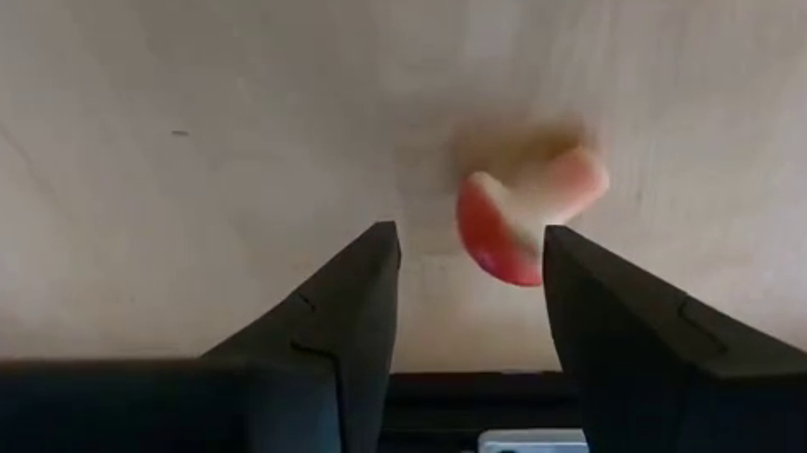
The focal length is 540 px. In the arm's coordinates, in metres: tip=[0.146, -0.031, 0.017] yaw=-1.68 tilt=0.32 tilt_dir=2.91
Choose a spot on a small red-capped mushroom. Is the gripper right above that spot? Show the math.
Small red-capped mushroom: pixel (505, 215)
Where the gripper would land: (472, 183)
Error right in the picture ≈ 0.008 m
Error up in the picture ≈ -0.004 m
Picture right, in the arm's axes = (cos(yaw), sin(yaw)) = (cos(-1.68), sin(-1.68)) = (-0.109, -0.994)
Picture up, in the arm's axes = (-sin(yaw), cos(yaw)) = (0.994, -0.109)
Move = error right × picture right + error up × picture up = 0.008 × (-0.109, -0.994) + (-0.004) × (0.994, -0.109) = (-0.005, -0.008) m
New position = tip + move = (0.146, -0.031) + (-0.005, -0.008) = (0.141, -0.039) m
Length of the move = √((-0.005)² + (-0.008)²) = 0.009 m
Lined up (within 0.02 m)? 0.009 < 0.02, so yes
